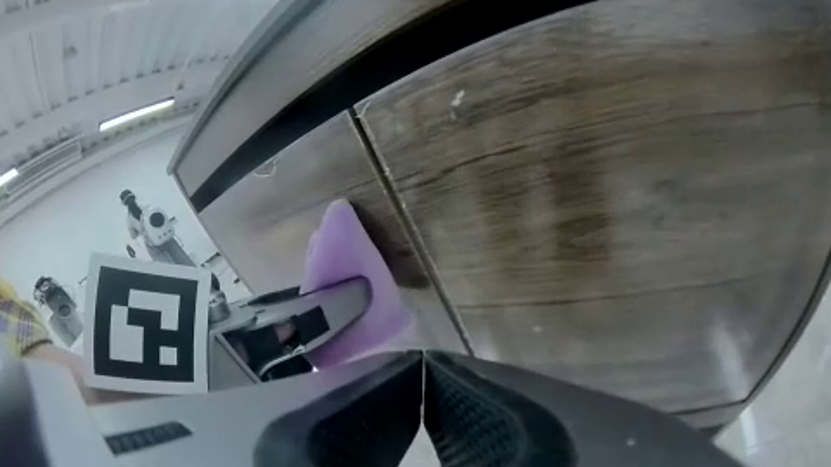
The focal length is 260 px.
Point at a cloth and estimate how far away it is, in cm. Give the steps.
Location: (343, 265)
Endpoints: (303, 293), (387, 265)
Size in pixels = sqrt((387 - 303)^2 + (293 - 265)^2) = 89 px
True size ≈ 7.4 cm
Depth = focal length * true size / size in pixels = 260 * 7.4 / 89 = 21.6 cm
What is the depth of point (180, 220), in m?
3.596
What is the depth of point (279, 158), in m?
0.234
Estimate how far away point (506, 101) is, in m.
0.143
